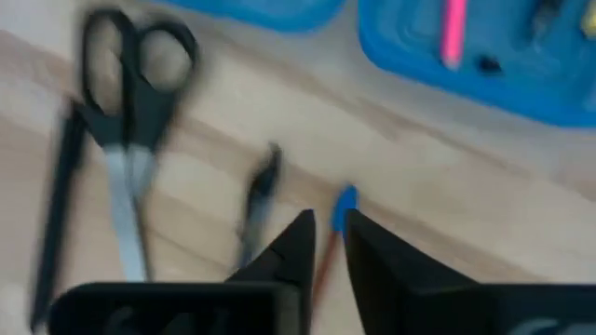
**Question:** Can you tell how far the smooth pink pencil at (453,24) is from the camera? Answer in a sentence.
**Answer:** In this image, the depth of the smooth pink pencil at (453,24) is roughly 14.4 cm.

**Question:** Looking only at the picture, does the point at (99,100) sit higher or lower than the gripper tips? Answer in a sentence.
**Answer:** In the picture, the point at (99,100) appears higher than the gripper tips.

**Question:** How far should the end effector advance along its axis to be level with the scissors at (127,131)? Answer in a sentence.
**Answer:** Counting only the direction the gripper points, the scissors at (127,131) are ahead of the jaw tips by 5.5 cm.

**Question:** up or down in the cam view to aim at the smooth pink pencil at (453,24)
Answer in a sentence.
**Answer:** For the jaws to point directly at the smooth pink pencil at (453,24), the camera frame direction is up.

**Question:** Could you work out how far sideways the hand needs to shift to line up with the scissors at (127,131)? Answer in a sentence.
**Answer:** The arm's lateral step to align the jaws with the scissors at (127,131) is 10.0 cm left.

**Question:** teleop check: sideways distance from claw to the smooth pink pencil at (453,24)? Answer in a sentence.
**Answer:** The side-to-side move that centers the gripper on the smooth pink pencil at (453,24) is 6.4 cm right.

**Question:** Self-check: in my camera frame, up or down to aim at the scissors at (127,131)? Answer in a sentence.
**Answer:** In the camera picture, the vertical way to aim at the scissors at (127,131) is up.

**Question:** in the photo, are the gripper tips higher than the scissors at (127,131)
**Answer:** No.

